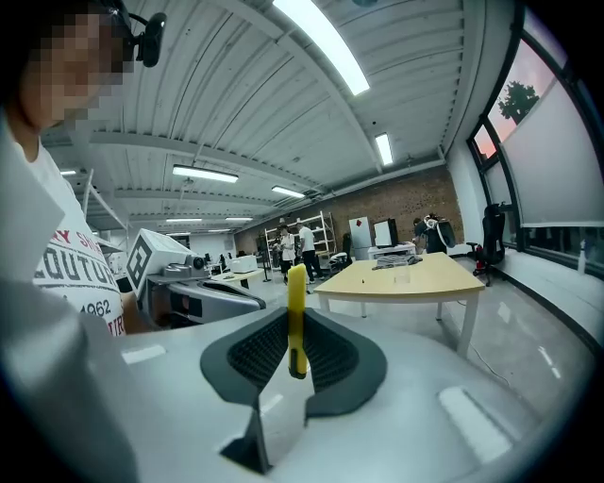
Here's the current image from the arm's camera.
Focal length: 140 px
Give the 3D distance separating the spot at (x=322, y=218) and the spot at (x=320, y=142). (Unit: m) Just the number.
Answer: 2.655
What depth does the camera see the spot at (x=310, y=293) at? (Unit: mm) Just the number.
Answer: 3080
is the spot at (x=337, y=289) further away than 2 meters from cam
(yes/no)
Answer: no
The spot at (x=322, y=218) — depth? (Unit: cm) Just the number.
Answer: 484.6
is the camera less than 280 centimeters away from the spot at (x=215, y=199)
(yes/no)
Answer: no
